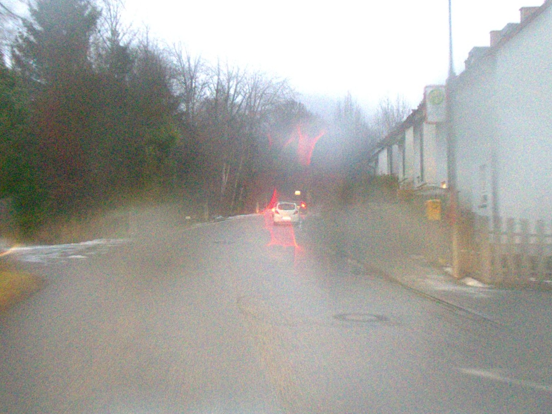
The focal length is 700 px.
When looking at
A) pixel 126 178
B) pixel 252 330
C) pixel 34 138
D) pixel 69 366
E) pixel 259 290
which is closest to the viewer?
pixel 69 366

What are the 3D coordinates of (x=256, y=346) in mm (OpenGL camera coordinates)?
(-211, -1414, -7489)

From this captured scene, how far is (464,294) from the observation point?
40.4ft

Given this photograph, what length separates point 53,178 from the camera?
25.4m

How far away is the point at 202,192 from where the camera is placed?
62.0 meters

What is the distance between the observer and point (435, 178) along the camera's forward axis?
93.4 feet

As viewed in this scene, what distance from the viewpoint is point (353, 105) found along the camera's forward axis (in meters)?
57.7

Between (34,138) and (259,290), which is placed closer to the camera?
(259,290)

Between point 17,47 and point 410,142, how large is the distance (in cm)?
2694

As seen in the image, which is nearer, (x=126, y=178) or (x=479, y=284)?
(x=479, y=284)

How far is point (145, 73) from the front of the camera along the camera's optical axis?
28.0 m

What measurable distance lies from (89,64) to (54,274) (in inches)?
654

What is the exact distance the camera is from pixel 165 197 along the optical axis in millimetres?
44415

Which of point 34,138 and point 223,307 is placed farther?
point 34,138

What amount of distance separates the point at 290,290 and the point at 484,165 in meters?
10.9

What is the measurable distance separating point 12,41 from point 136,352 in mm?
9224

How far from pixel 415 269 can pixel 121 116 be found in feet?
48.2

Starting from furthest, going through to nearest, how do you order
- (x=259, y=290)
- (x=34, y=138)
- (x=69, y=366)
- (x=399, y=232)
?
(x=34, y=138) > (x=399, y=232) > (x=259, y=290) > (x=69, y=366)

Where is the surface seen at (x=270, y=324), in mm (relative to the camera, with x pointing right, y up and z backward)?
(-75, -1394, -8749)

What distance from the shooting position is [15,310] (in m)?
9.32

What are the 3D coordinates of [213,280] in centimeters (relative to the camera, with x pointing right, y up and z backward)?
(-121, -137, -1361)

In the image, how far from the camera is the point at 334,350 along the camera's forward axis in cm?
742

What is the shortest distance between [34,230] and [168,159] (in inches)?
735
